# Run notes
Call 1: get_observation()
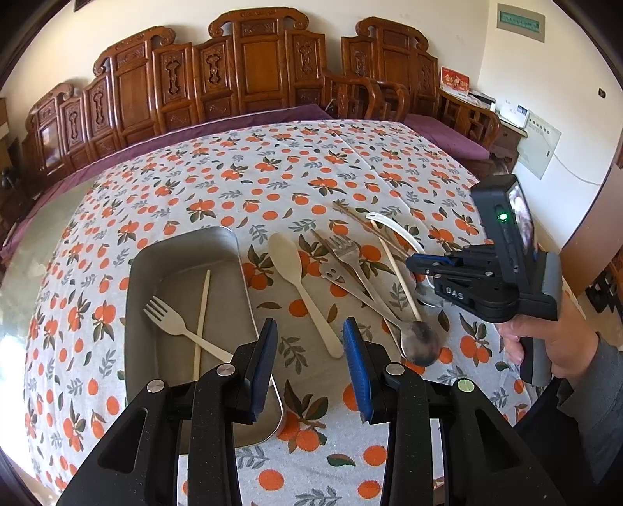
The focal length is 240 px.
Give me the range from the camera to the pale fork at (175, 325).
21.1cm.

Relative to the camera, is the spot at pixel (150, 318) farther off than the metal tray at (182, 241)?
Nope.

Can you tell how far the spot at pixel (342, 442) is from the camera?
15.9cm.

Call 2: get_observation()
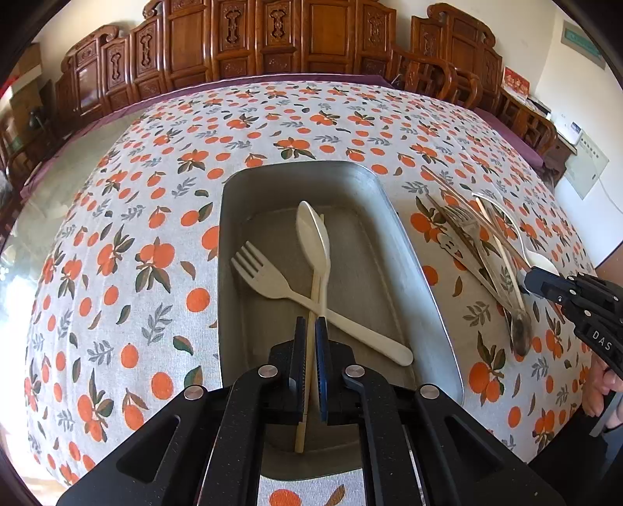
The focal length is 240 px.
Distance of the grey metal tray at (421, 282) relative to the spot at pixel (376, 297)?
5.3cm.

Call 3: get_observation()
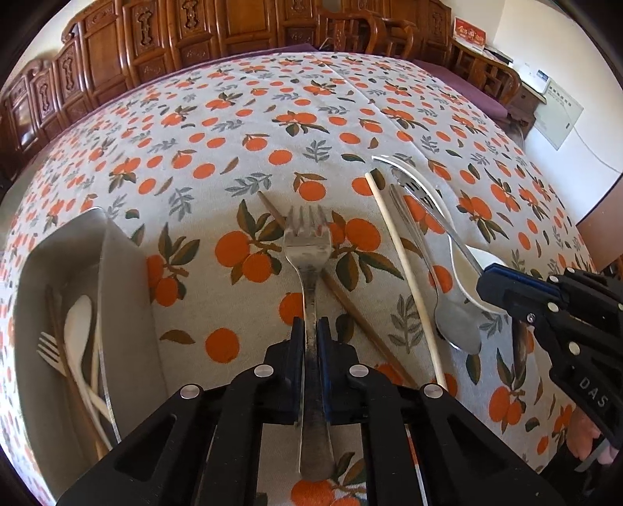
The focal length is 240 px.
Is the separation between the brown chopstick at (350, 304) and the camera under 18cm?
Yep.

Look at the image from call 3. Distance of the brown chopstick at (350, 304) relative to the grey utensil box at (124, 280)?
13.4cm.

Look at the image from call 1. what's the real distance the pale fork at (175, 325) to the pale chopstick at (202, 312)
3.3cm.

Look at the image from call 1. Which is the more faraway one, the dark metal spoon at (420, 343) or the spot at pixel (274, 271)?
The spot at pixel (274, 271).

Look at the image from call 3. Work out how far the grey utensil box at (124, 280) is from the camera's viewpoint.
10.5cm.

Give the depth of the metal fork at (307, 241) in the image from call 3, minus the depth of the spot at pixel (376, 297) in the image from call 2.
-4.7cm.

